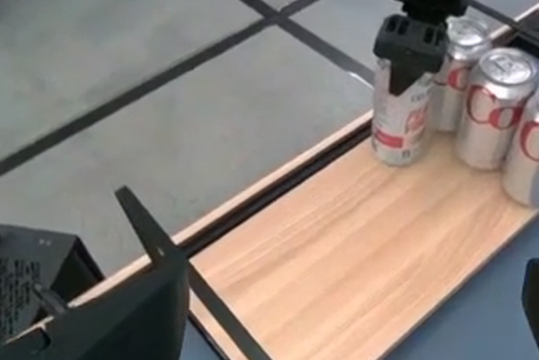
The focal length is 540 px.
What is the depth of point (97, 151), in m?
1.850
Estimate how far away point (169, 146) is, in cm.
185.5
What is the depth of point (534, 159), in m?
0.525
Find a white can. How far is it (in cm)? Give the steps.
Location: (399, 111)
Endpoints: (374, 110), (426, 116)
Size in the image = √((426 - 374)² + (116 - 110)²) = 52 px
Physical size ≈ 5.3 cm
Depth = focal length · physical size / size in the image = 540 · 5.3 / 52 = 55.0 cm
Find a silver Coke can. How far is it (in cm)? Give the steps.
Location: (466, 32)
Endpoints: (443, 130), (472, 18)
Size in the image = √((472 - 443)² + (130 - 18)²) = 116 px
Physical size ≈ 12.3 cm
Depth = focal length · physical size / size in the image = 540 · 12.3 / 116 = 57.3 cm
